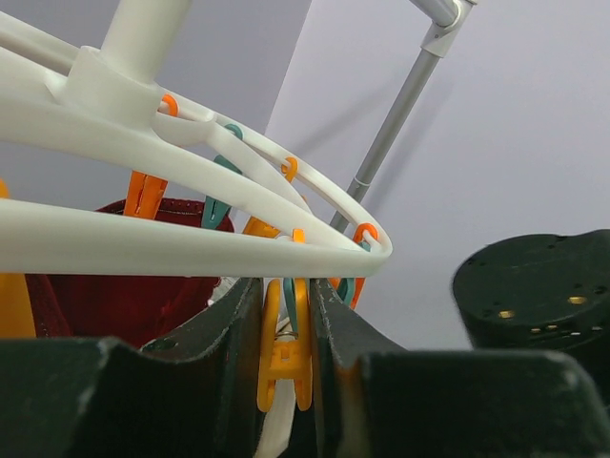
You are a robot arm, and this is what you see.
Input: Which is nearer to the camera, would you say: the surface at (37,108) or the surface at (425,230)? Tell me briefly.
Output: Should be the surface at (37,108).
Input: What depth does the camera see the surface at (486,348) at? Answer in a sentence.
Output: It's 5.5 inches away.
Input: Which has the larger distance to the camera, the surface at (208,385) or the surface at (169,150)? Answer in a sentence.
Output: The farther one is the surface at (169,150).
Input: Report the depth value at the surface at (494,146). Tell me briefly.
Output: 19.6 inches.
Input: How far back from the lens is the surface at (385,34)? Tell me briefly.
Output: 20.5 inches or so.
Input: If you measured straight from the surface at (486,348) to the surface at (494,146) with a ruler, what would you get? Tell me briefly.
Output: ~17.0 inches
